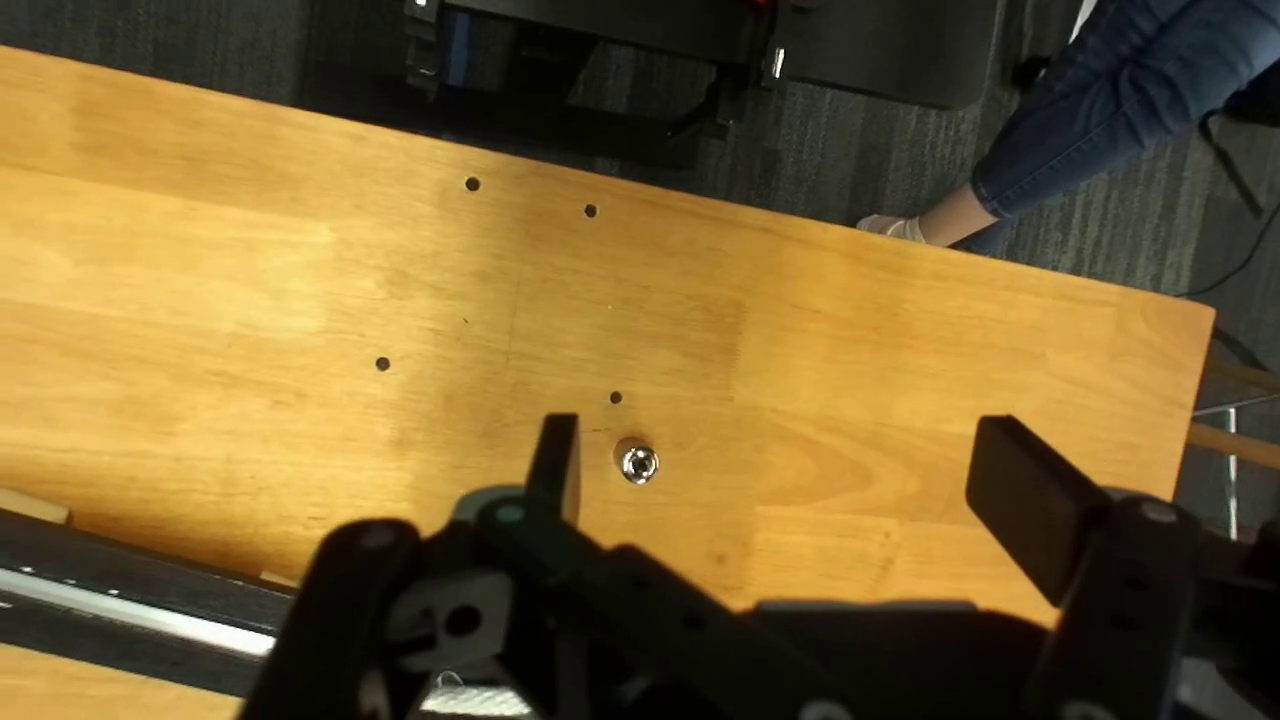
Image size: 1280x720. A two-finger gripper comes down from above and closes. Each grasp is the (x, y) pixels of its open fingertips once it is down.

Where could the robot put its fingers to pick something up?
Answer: [[612, 483], [660, 437]]

